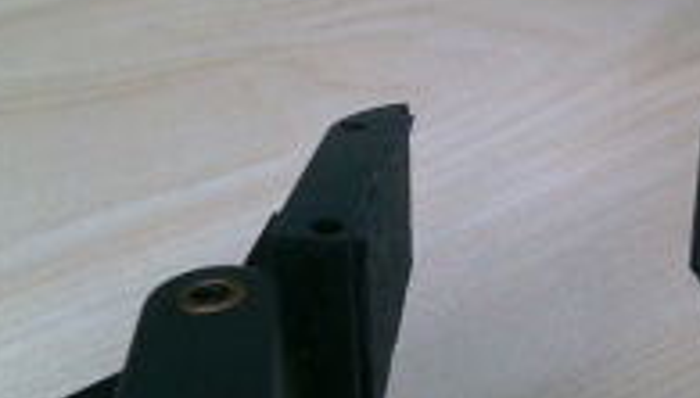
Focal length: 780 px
The real-world distance between point x=421, y=378 and point x=565, y=317 is approximately 0.030 m.
The photo places point x=281, y=55 at a depth of 0.185 m.
Between point x=421, y=378 and point x=597, y=44, the one more in the foreground is point x=421, y=378.
Measured from the camera, point x=572, y=281 is 0.150 m away.
